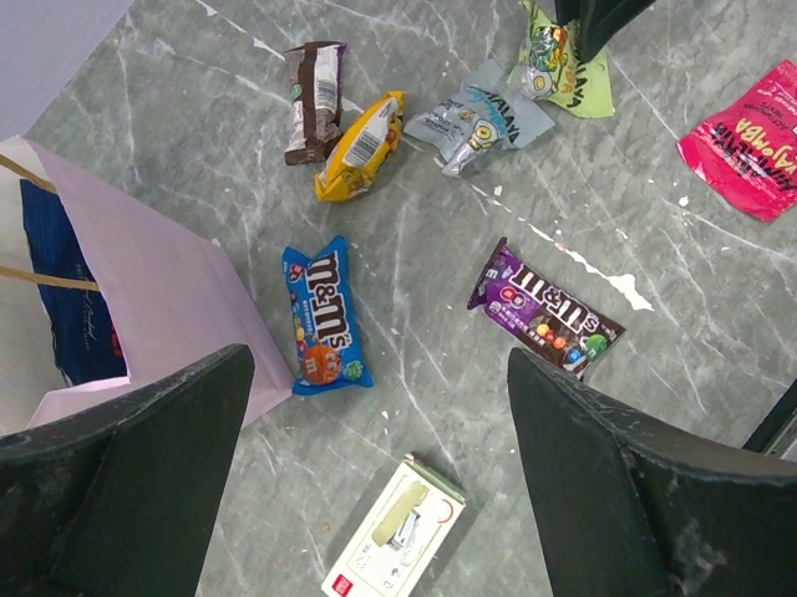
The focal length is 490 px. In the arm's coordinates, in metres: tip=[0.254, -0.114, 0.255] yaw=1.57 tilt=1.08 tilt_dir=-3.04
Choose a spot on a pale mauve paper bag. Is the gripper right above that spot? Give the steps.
Pale mauve paper bag: at (176, 295)
Going straight down, the gripper lands at: (461, 385)
Gap right in the image ≈ -0.164 m
Gap up in the image ≈ 0.052 m
Image right, in the arm's axes = (cos(yaw), sin(yaw)) = (cos(1.57), sin(1.57)) = (0.001, 1.000)
Image up, in the arm's axes = (-sin(yaw), cos(yaw)) = (-1.000, 0.001)
Move = gap right * image right + gap up * image up = -0.164 * (0.001, 1.000) + 0.052 * (-1.000, 0.001) = (-0.052, -0.164) m
New position = tip + move = (0.254, -0.114) + (-0.052, -0.164) = (0.202, -0.278) m
Length of the move = sqrt((-0.052)^2 + (-0.164)^2) = 0.172 m
Lined up (within 0.02 m)? 0.172 >= 0.02, so no
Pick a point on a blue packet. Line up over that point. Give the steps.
Blue packet: at (325, 326)
Going straight down, the gripper lands at: (461, 385)
Gap right in the image ≈ -0.103 m
Gap up in the image ≈ 0.046 m
Image right, in the arm's axes = (cos(yaw), sin(yaw)) = (cos(1.57), sin(1.57)) = (0.001, 1.000)
Image up, in the arm's axes = (-sin(yaw), cos(yaw)) = (-1.000, 0.001)
Move = gap right * image right + gap up * image up = -0.103 * (0.001, 1.000) + 0.046 * (-1.000, 0.001) = (-0.046, -0.103) m
New position = tip + move = (0.254, -0.114) + (-0.046, -0.103) = (0.208, -0.217) m
Length of the move = sqrt((-0.046)^2 + (-0.103)^2) = 0.113 m
Lined up to begin with (within 0.02 m)? 0.113 >= 0.02, so no
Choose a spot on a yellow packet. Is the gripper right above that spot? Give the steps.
Yellow packet: at (371, 137)
Going straight down, the gripper lands at: (461, 385)
Gap right in the image ≈ -0.064 m
Gap up in the image ≈ 0.197 m
Image right, in the arm's axes = (cos(yaw), sin(yaw)) = (cos(1.57), sin(1.57)) = (0.001, 1.000)
Image up, in the arm's axes = (-sin(yaw), cos(yaw)) = (-1.000, 0.001)
Move = gap right * image right + gap up * image up = -0.064 * (0.001, 1.000) + 0.197 * (-1.000, 0.001) = (-0.197, -0.064) m
New position = tip + move = (0.254, -0.114) + (-0.197, -0.064) = (0.057, -0.178) m
Length of the move = sqrt((-0.197)^2 + (-0.064)^2) = 0.207 m
Lined up (within 0.02 m)? 0.207 >= 0.02, so no
